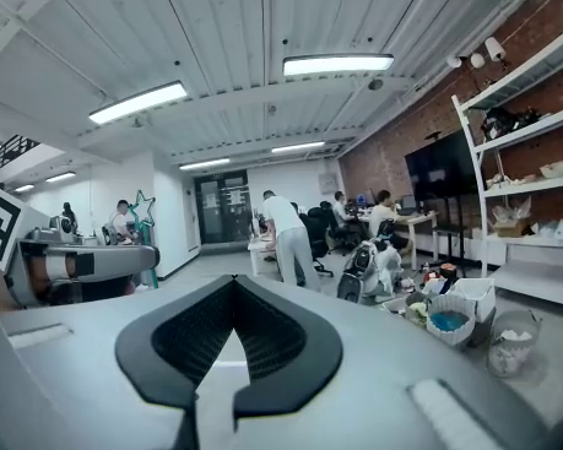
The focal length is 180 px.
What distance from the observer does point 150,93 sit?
1.159 meters

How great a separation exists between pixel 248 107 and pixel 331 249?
3493mm

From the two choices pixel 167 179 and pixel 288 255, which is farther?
pixel 167 179

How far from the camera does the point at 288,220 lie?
2114 millimetres

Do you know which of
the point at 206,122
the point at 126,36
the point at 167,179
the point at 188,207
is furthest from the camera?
the point at 188,207

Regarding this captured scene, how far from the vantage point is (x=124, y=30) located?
2.089ft

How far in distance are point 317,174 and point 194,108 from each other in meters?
3.735

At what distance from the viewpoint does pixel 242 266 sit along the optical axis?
13.323 ft

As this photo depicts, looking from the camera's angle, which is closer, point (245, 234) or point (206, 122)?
point (206, 122)

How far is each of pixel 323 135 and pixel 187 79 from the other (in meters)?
3.396

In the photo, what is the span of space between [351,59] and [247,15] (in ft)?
3.479

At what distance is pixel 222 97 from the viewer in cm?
201.5

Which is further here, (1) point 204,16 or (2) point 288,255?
(2) point 288,255

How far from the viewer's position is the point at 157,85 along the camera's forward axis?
1470mm

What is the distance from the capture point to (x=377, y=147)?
3837 millimetres

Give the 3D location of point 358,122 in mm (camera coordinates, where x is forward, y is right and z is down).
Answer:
(3887, 1897, -2284)

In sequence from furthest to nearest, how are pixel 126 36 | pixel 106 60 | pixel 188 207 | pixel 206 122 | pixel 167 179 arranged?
1. pixel 188 207
2. pixel 167 179
3. pixel 206 122
4. pixel 106 60
5. pixel 126 36

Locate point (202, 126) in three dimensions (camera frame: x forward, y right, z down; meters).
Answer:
(2.830, -1.380, -1.765)

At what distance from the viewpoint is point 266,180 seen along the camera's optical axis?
4843mm

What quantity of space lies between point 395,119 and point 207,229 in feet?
16.374

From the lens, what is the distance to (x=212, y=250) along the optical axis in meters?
5.080

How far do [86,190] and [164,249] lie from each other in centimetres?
266.7

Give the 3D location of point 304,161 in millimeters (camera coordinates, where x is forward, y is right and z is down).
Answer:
(4963, 682, -1721)
